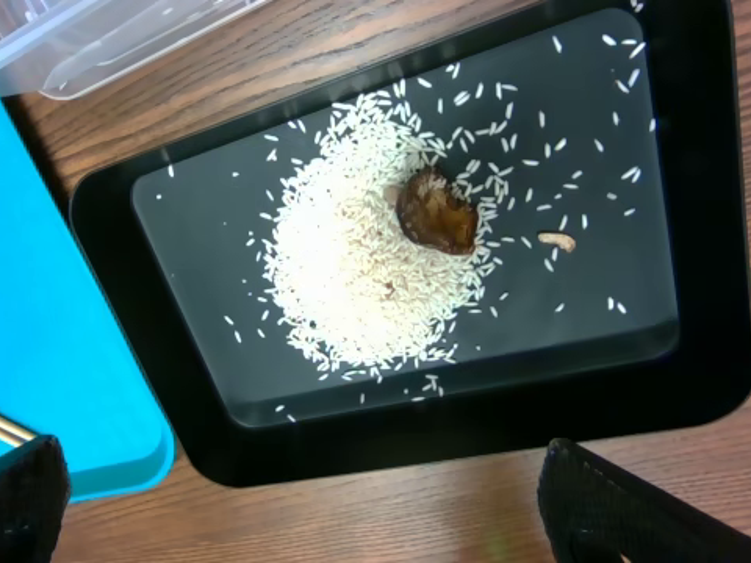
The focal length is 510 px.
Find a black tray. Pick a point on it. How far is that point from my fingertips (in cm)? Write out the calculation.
Where the fingertips would meet: pixel (299, 465), depth ≈ 9.5 cm
Black tray: pixel (711, 235), depth ≈ 20.8 cm
Forward = object depth - fingertip depth = 20.8 - 9.5 = 11.3 cm
Right of the fingertips ≈ 17.0 cm
Down from the fingertips ≈ -5.3 cm
Total distance = √(forward² + right² + down²) = √(11.3² + 17.0² + (-5.3)²) = 21.1 cm
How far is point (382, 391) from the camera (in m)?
0.289
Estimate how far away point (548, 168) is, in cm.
22.7
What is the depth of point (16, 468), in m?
0.080
